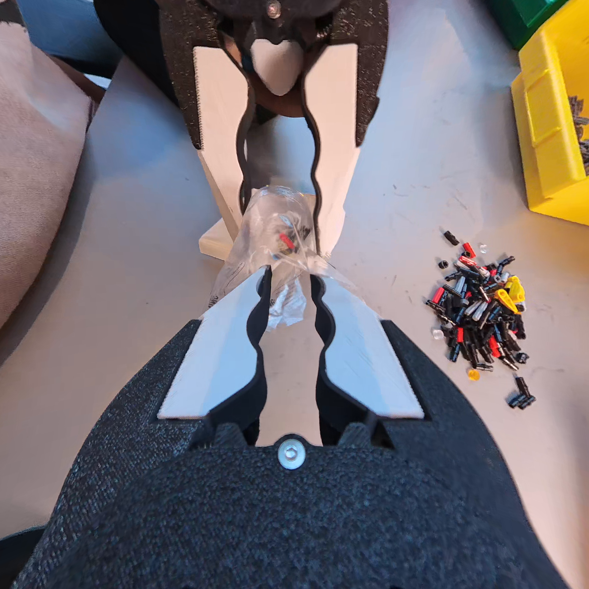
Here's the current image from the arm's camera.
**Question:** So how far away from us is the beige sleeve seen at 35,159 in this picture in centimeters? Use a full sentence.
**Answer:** The picture puts the beige sleeve seen at 35,159 at a depth of 14.7 cm.

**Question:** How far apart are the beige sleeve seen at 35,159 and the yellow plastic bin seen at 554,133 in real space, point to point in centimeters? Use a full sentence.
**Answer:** Measured in 3D, the distance from the beige sleeve seen at 35,159 to the yellow plastic bin seen at 554,133 is 42.0 cm.

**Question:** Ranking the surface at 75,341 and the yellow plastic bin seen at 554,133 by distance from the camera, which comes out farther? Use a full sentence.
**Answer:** Seen from the camera, of the surface at 75,341 and the yellow plastic bin seen at 554,133 the further one is the yellow plastic bin seen at 554,133.

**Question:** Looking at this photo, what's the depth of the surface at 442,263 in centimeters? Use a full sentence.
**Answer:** Measured from the camera, the surface at 442,263 is 22.7 cm away.

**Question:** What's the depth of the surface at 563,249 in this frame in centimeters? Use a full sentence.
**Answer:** From where the picture was taken, the surface at 563,249 is about 26.5 cm away.

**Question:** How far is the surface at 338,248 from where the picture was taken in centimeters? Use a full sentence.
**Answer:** The distance from the camera to the surface at 338,248 is 21.2 cm.

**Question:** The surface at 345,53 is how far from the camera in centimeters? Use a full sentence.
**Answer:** The surface at 345,53 appears at a camera distance of 11.2 cm.

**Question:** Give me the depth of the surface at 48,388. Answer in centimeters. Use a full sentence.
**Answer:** The surface at 48,388 lies at roughly 14.9 cm from the camera.

